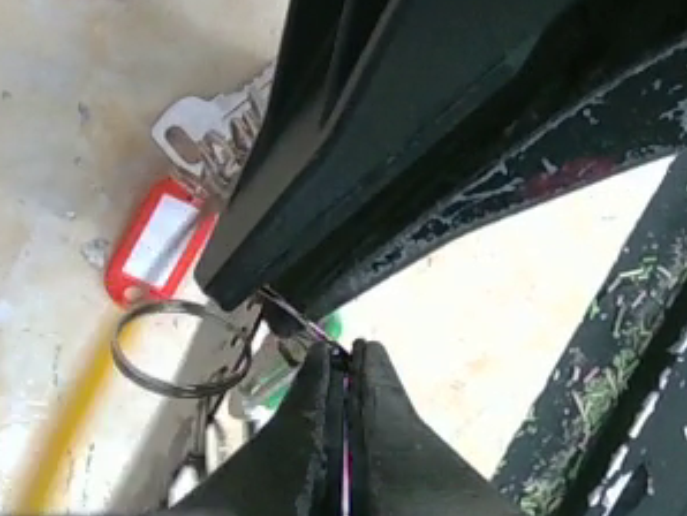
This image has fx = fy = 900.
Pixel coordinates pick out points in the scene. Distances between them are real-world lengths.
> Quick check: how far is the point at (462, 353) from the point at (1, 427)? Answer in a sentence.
The point at (462, 353) and the point at (1, 427) are 15.6 centimeters apart.
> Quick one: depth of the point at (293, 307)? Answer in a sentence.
The range from the camera to the point at (293, 307) is 13.7 centimeters.
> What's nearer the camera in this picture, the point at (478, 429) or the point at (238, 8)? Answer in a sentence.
When the point at (478, 429) and the point at (238, 8) are compared by distance to the camera, the closer is the point at (238, 8).
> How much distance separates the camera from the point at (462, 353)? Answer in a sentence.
By my estimate, the point at (462, 353) is 32.0 centimeters from the camera.
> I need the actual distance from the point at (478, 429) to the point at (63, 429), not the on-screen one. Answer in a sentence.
Measured in 3D, the distance from the point at (478, 429) to the point at (63, 429) is 14.4 centimeters.
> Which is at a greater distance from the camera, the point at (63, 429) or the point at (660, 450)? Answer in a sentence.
Out of the point at (63, 429) and the point at (660, 450), the one further from the camera is the point at (660, 450).
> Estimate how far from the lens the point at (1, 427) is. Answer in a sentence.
From the lens, the point at (1, 427) is about 28.6 centimeters away.
